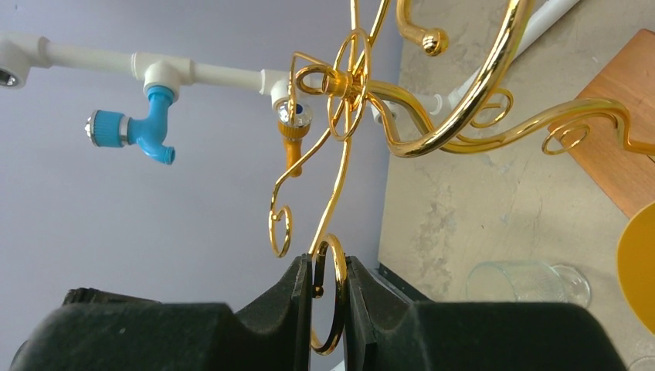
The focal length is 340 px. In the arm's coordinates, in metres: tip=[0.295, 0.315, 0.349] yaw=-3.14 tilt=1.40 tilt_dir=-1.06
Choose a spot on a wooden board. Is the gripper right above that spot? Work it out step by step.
Wooden board: at (619, 169)
Spot straight below the gripper: right of the image
Offset right in the image ≈ -0.051 m
Offset up in the image ≈ 0.081 m
Image right, in the arm's axes = (cos(yaw), sin(yaw)) = (cos(-3.14), sin(-3.14)) = (-1.000, -0.002)
Image up, in the arm's axes = (-sin(yaw), cos(yaw)) = (0.002, -1.000)
Move = offset right * image right + offset up * image up = -0.051 * (-1.000, -0.002) + 0.081 * (0.002, -1.000) = (0.051, -0.081) m
Goal = tip + move = (0.295, 0.315) + (0.051, -0.081) = (0.346, 0.234) m
Distance to move = sqrt(0.051^2 + (-0.081)^2) = 0.096 m
Lined up (within 0.02 m)? 0.096 >= 0.02, so no
